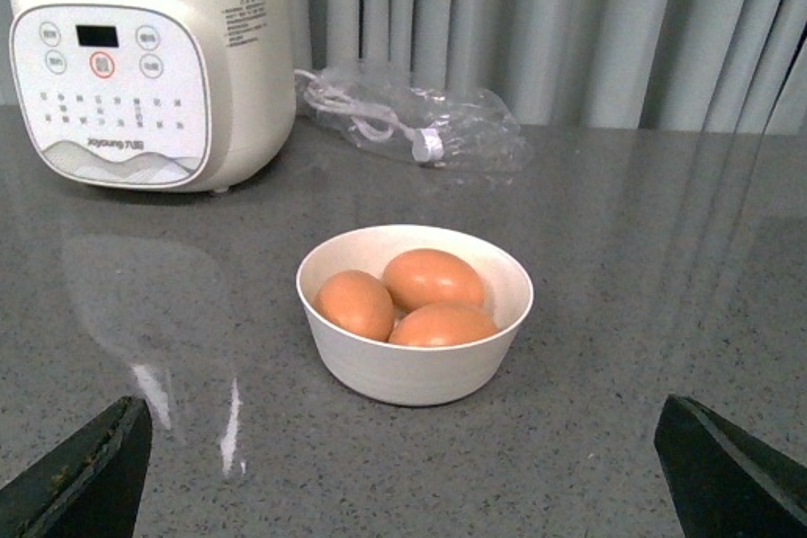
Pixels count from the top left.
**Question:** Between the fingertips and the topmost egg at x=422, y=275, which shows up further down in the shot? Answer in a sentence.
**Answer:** The fingertips are further down in the shot.

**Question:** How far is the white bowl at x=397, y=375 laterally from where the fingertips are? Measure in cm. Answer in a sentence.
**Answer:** Laterally, the white bowl at x=397, y=375 lies away from the gripper tips by 1.7 centimetres to the right.

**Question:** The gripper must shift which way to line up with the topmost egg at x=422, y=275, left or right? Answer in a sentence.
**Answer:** Measured against the claw, the topmost egg at x=422, y=275 lies right.

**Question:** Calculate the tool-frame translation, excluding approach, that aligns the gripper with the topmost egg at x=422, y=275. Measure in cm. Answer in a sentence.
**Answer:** The alignment correction needed for the topmost egg at x=422, y=275 in the gripper frame is 3.4 centimetres to the right and 9.9 centimetres down.

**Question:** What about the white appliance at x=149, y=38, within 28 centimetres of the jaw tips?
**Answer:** Nope

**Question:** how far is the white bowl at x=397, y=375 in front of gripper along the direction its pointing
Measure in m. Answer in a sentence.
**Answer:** The forward offset of the white bowl at x=397, y=375 from the gripper's fingertips along the gripper's pointing direction is 0.147 metres.

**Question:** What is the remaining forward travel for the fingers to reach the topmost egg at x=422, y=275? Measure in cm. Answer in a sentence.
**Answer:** In the gripper's forward direction, the gap from the tips to the topmost egg at x=422, y=275 measures 21.5 centimetres.

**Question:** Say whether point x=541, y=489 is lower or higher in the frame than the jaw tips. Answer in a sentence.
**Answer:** In the frame, point x=541, y=489 appears lower than the jaw tips.

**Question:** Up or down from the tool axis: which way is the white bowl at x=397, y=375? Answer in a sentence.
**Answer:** For pointing at the white bowl at x=397, y=375, the required vertical shift in the gripper's frame is down.

